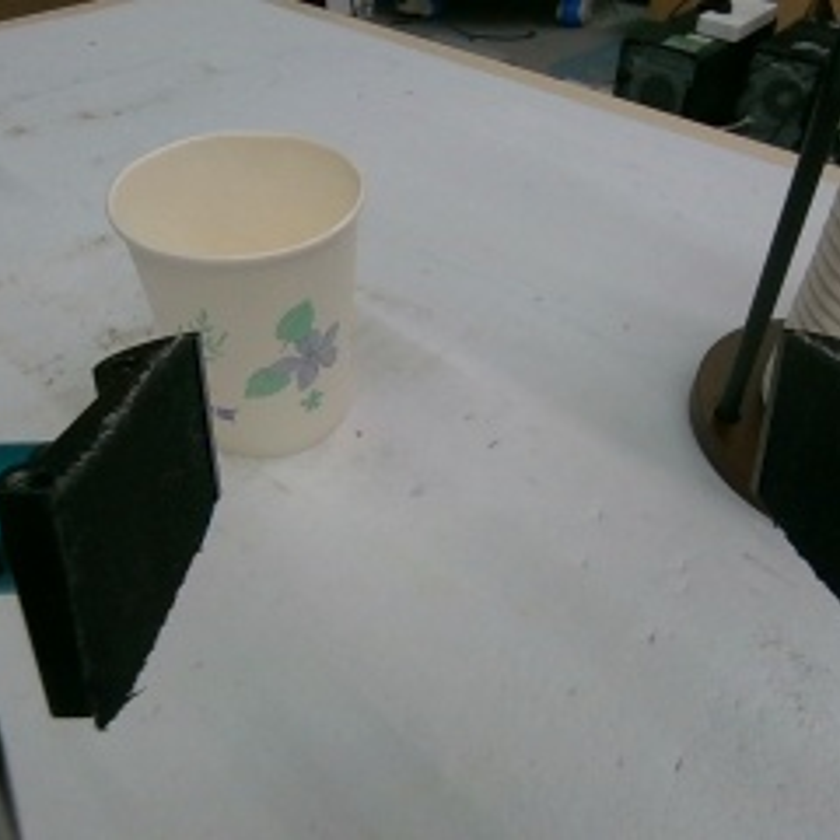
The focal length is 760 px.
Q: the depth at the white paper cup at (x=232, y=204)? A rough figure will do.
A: Around 24 cm.
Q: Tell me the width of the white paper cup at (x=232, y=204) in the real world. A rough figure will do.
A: Roughly 6 cm.
